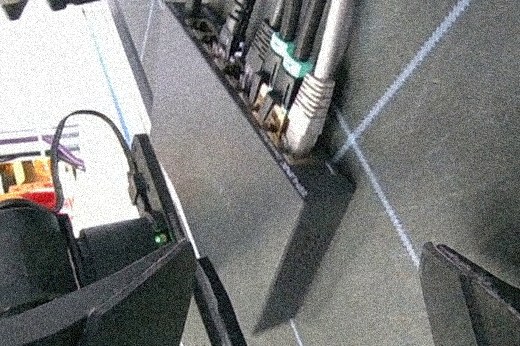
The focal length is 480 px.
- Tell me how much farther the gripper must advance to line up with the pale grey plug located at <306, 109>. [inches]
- about 2.6 in
